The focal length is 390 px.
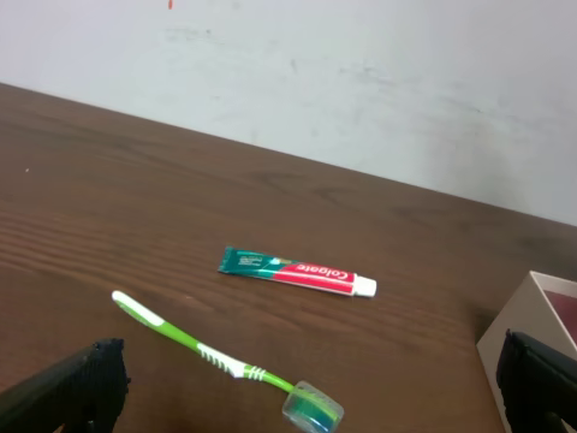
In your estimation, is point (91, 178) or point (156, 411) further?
point (91, 178)

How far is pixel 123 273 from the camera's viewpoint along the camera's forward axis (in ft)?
1.10

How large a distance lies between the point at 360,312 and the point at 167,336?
170 mm

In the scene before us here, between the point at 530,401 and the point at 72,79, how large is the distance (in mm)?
680

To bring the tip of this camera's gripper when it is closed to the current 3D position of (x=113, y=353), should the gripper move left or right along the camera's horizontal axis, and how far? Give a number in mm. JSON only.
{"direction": "left", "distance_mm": 44}

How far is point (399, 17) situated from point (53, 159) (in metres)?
0.46

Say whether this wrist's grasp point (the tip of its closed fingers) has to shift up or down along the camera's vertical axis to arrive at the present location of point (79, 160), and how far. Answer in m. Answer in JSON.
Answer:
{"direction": "up", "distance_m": 0.100}

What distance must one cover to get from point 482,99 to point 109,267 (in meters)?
0.52

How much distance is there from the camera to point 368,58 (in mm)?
535

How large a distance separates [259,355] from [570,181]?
58.2cm

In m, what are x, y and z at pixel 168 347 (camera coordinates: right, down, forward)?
(-0.086, 0.094, 0.285)

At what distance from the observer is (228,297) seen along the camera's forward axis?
339 millimetres

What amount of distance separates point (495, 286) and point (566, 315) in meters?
0.11

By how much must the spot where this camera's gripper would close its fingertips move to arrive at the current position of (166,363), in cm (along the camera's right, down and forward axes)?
(-8.8, 6.8, 17.8)

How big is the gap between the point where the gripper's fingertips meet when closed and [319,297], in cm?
27.2

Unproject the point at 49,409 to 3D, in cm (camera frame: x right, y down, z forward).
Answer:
(-4.2, 3.4, 7.0)

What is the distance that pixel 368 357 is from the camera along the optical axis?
0.32 m

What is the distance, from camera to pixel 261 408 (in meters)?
0.26

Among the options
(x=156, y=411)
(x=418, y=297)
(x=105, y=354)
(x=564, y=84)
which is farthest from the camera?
(x=564, y=84)

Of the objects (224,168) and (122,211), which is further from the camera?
(224,168)

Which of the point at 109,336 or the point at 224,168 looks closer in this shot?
the point at 109,336

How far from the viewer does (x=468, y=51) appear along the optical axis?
0.52 metres

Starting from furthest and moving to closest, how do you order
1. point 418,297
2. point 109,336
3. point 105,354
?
point 418,297, point 109,336, point 105,354

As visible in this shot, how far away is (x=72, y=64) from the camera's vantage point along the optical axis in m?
0.58

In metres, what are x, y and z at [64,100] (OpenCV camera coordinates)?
(-0.340, -0.176, 0.603)

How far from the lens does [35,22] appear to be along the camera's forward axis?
0.56 metres

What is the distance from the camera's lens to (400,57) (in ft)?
1.74
